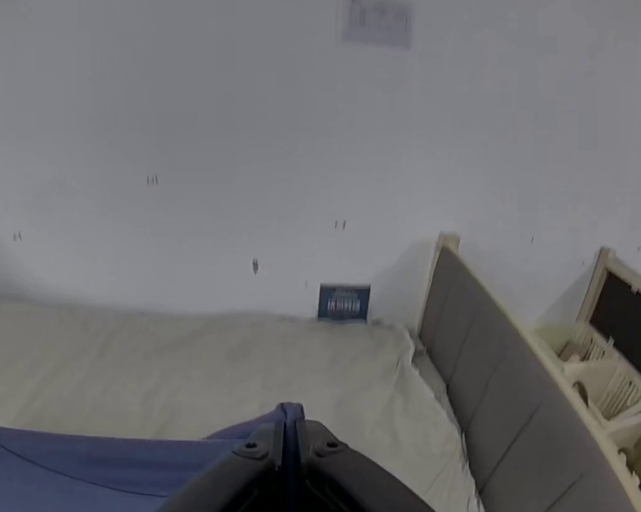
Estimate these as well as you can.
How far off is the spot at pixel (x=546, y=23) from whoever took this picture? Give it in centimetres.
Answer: 89.5 cm
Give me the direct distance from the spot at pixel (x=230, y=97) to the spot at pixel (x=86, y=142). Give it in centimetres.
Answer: 51.1 cm
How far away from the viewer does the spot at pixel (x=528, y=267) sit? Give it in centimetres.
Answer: 124.7 cm
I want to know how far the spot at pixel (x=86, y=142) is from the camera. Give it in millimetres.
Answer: 975 mm
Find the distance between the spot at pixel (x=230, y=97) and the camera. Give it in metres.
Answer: 0.971 m
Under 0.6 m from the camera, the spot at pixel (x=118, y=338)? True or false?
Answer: False
